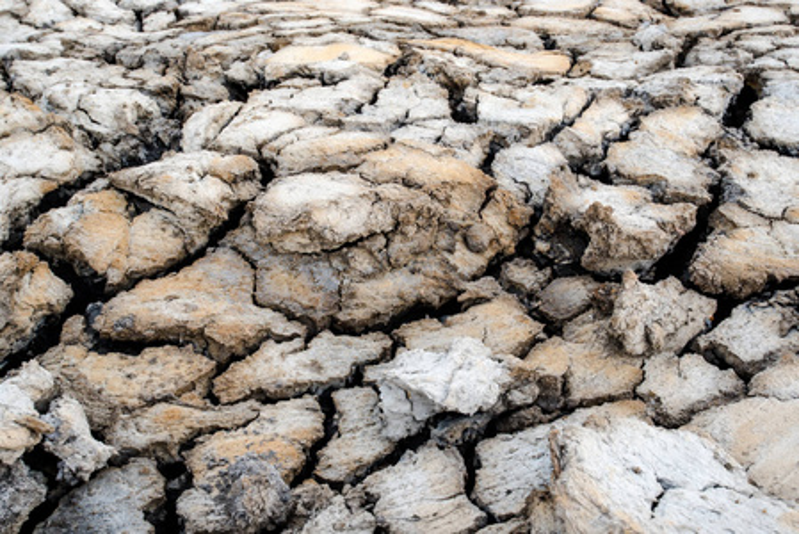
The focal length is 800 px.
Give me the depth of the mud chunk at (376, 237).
Its depth is about 71.8 centimeters.
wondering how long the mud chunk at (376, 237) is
Best guess, 25.0 centimeters.
